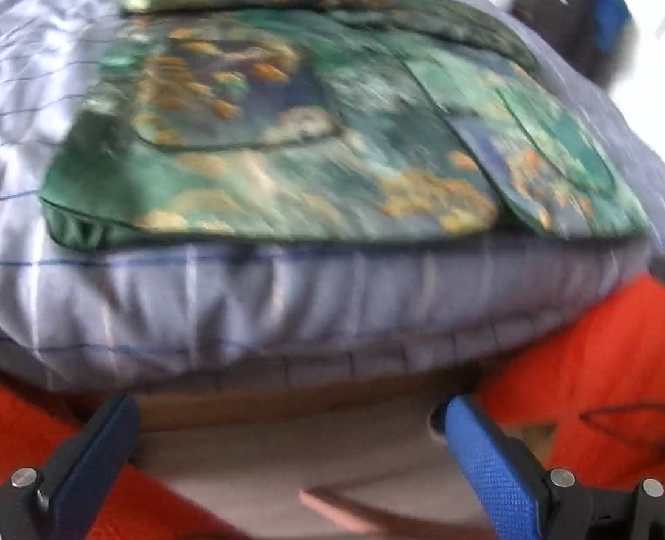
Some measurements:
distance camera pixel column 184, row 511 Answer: about 6.1 in
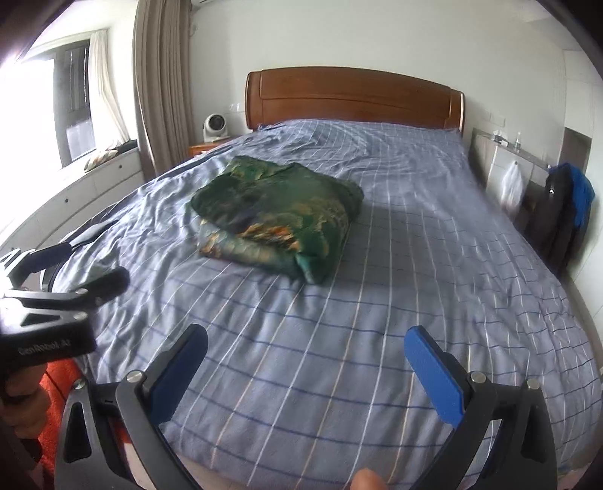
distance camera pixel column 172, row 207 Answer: about 21.9 in
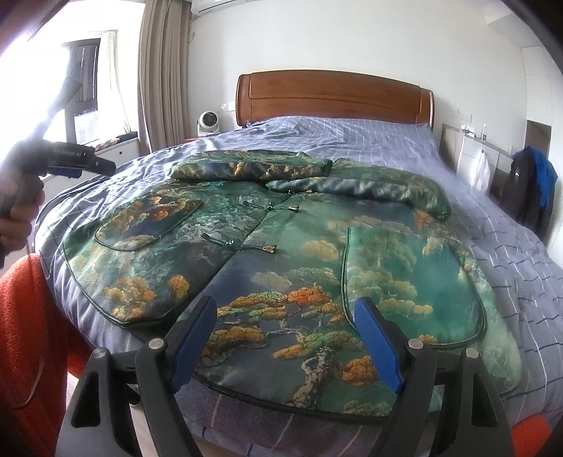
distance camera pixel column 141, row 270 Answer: about 6.6 in
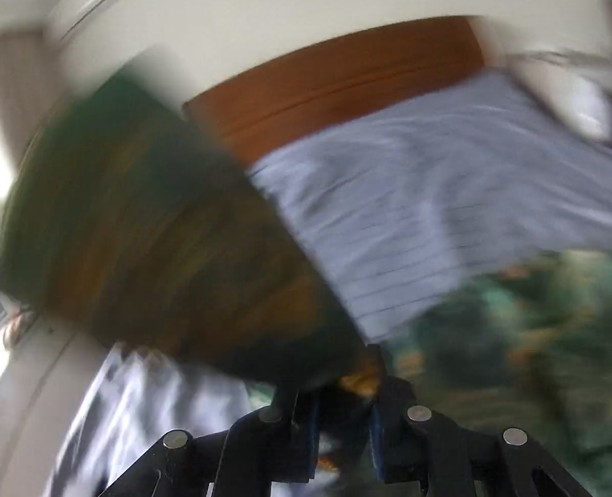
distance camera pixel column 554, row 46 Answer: about 46.0 in
